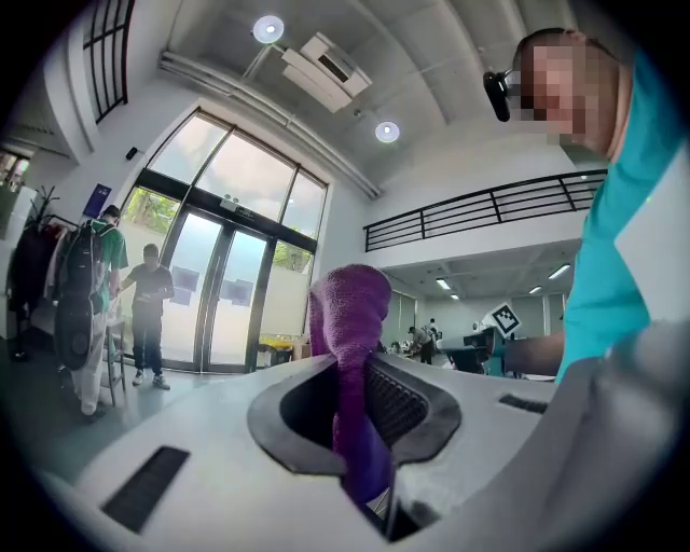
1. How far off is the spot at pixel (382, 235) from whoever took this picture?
13.4 ft
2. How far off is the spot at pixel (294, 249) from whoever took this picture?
10.8 ft
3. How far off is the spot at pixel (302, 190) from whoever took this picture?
11.6 ft
